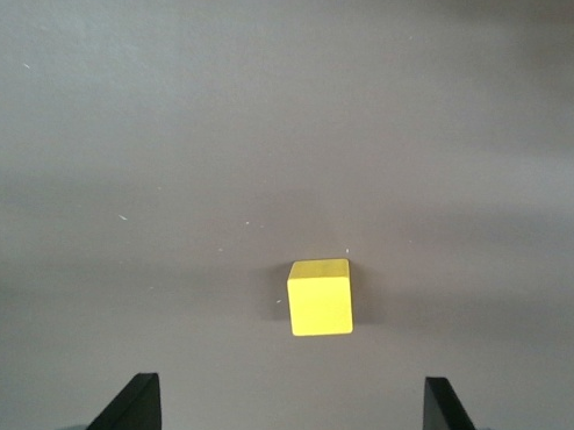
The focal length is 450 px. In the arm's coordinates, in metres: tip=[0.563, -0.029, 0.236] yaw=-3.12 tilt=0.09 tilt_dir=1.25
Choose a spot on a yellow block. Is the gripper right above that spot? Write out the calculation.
Yellow block: at (318, 288)
Spot straight below the gripper: (318, 237)
Gap right in the picture ≈ 0.001 m
Gap up in the picture ≈ -0.029 m
Picture right, in the arm's axes = (cos(yaw), sin(yaw)) = (cos(-3.12), sin(-3.12)) = (-1.000, -0.022)
Picture up, in the arm's axes = (-sin(yaw), cos(yaw)) = (0.022, -1.000)
Move = gap right * picture right + gap up * picture up = 0.001 * (-1.000, -0.022) + (-0.029) * (0.022, -1.000) = (-0.002, 0.029) m
New position = tip + move = (0.563, -0.029) + (-0.002, 0.029) = (0.561, 0.000) m
Distance to move = sqrt((-0.002)^2 + 0.029^2) = 0.029 m
Lined up (within 0.02 m)? 0.029 >= 0.02, so no
